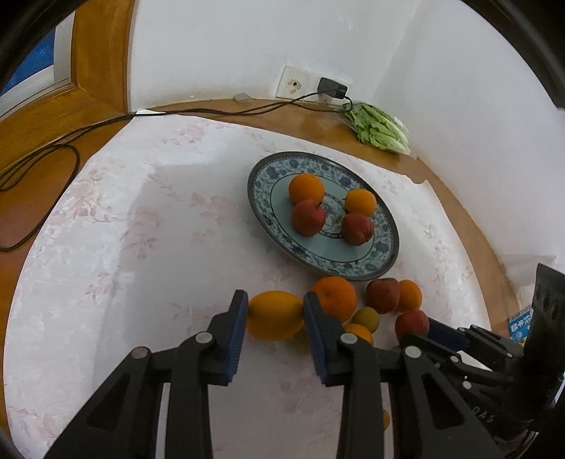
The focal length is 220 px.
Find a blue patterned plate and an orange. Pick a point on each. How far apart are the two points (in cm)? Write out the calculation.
Blue patterned plate: pixel (324, 252), depth ≈ 19.1 cm
Orange: pixel (304, 185), depth ≈ 19.6 cm
Gap across the image ≈ 6.4 cm
Depth gap = 19.6 − 19.1 = 0.5 cm
Total distance = √(gap across the image² + depth gap²) = √(6.4² + 0.5²) = 6.4 cm
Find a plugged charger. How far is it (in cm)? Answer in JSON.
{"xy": [328, 87], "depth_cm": 43.0}
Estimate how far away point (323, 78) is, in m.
0.431
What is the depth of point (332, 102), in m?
0.529
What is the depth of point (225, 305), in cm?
14.3
